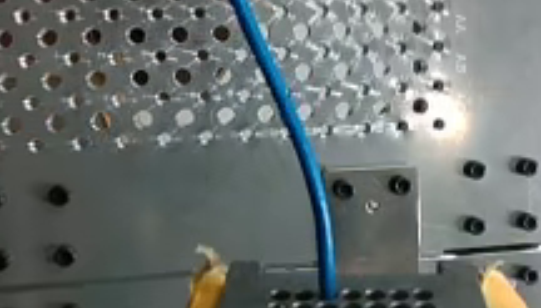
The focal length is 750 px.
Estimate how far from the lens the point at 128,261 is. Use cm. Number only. 38.4
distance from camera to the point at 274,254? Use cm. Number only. 39.0
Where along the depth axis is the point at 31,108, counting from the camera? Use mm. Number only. 373
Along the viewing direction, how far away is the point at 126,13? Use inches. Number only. 14.6
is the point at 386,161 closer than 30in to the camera Yes.
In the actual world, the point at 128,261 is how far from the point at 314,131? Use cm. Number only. 11.4
